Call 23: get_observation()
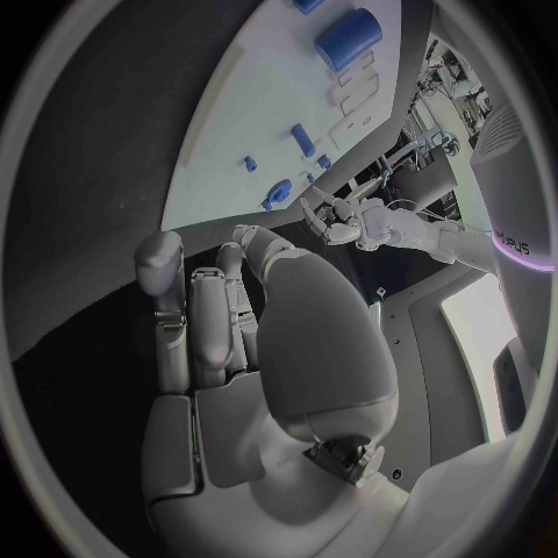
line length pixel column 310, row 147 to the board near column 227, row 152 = 10 centimeters
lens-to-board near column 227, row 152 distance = 14 centimeters
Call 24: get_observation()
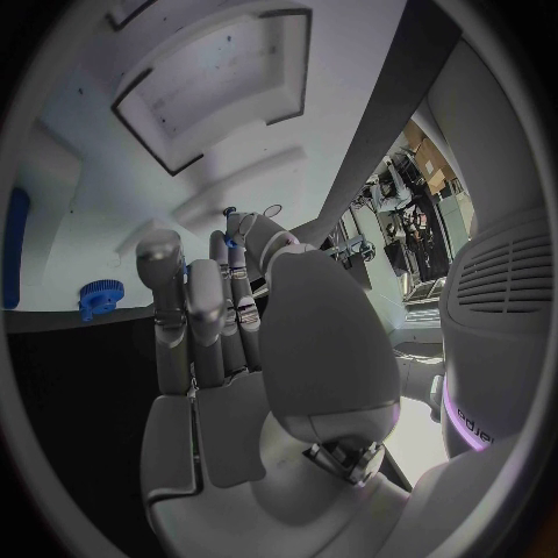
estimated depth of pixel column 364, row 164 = 16 centimeters
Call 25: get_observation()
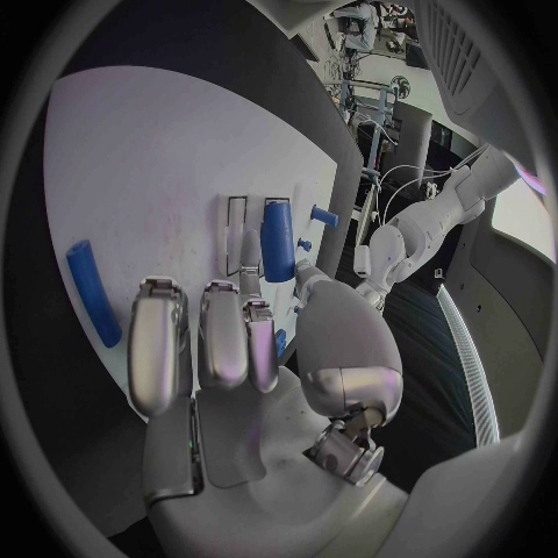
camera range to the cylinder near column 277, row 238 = 14 centimeters
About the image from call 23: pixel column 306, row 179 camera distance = 36 centimeters
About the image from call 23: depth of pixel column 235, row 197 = 24 centimeters
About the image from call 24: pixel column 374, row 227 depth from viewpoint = 273 centimeters
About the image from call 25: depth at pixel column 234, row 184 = 12 centimeters
